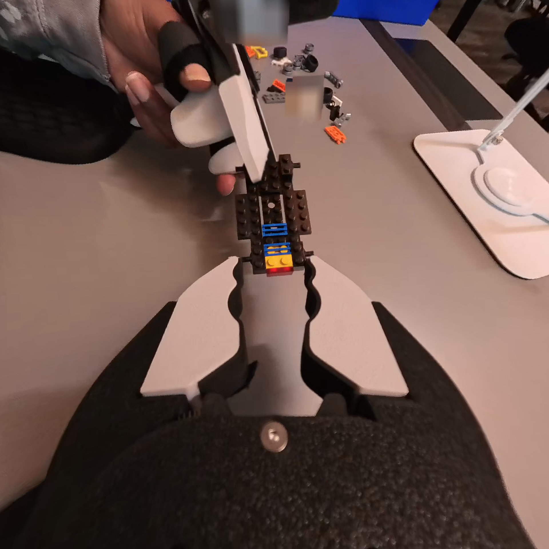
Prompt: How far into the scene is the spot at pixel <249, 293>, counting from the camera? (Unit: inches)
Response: 7.7 in

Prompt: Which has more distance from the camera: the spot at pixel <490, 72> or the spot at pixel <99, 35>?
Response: The spot at pixel <490, 72>

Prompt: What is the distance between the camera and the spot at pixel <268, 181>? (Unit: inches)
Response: 6.2 in

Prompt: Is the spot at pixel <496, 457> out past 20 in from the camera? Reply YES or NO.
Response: NO

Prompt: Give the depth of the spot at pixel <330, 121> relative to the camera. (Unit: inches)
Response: 12.3 in

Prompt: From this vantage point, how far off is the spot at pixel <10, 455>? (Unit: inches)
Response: 5.2 in

